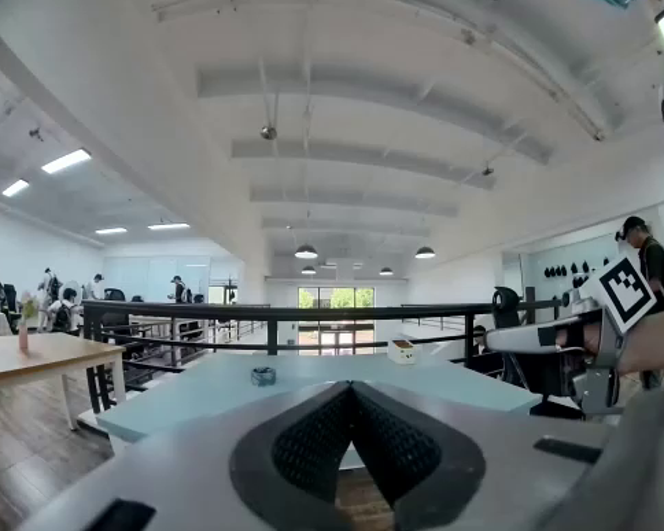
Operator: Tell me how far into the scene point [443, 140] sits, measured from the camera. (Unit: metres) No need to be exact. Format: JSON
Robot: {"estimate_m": 3.19}
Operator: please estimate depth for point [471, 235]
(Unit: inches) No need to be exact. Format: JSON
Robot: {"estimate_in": 190}
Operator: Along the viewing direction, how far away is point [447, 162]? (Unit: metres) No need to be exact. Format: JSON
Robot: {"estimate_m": 3.77}
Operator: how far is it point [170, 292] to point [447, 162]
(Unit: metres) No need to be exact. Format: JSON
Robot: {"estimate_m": 6.96}
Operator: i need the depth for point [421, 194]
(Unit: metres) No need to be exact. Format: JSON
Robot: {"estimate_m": 4.90}
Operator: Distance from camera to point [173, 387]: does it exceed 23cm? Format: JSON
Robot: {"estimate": true}
